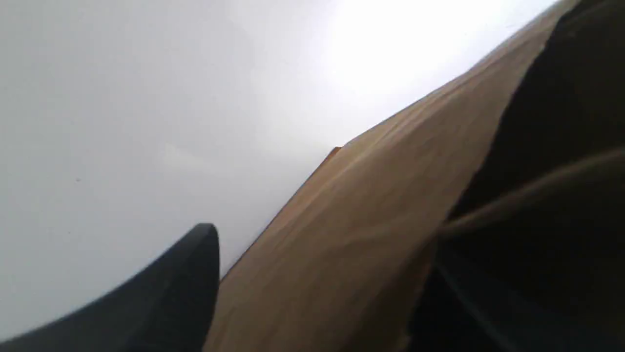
distance camera the spot at 117,140
Answer in meters. 0.331 m
For the log: distance between the spot at 117,140 and the spot at 150,219 (meters)? 0.065 m
camera to the spot at 150,219 distance pls
Answer in meters. 0.321 m
How far from the spot at 102,85 is the spot at 149,259 (meters)? 0.137 m
What distance separates the spot at 114,308 from the spot at 467,20 (meters)? 0.463 m
camera to the spot at 102,85 distance pls
Answer in meters. 0.339 m
Okay, the spot at 114,308 versus the spot at 467,20: which one's closer to the camera? the spot at 114,308
Less than 0.14 m from the camera: is that where the spot at 149,259 is? (Y/N) N
